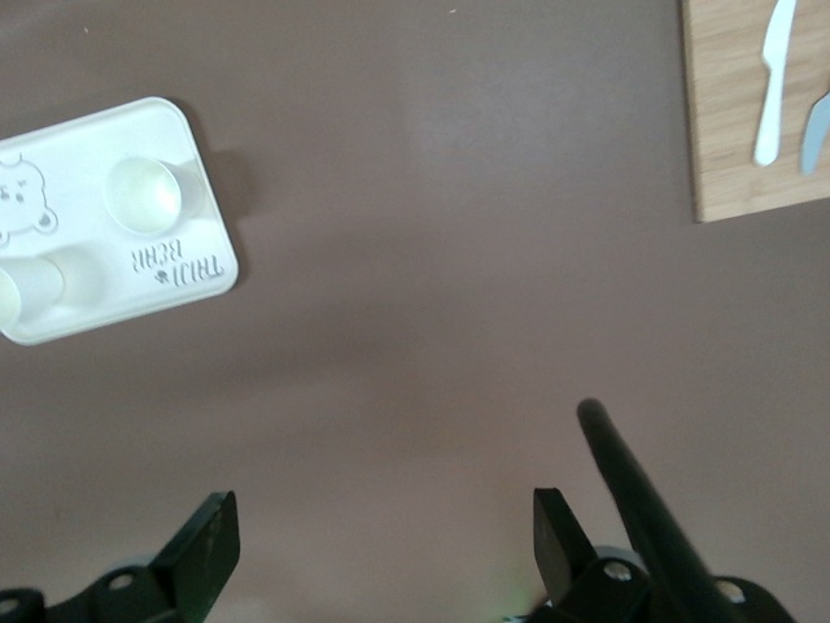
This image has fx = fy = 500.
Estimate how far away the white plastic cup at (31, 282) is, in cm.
55.9
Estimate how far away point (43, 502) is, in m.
0.681
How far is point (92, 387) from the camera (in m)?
0.633
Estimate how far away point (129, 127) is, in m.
0.546
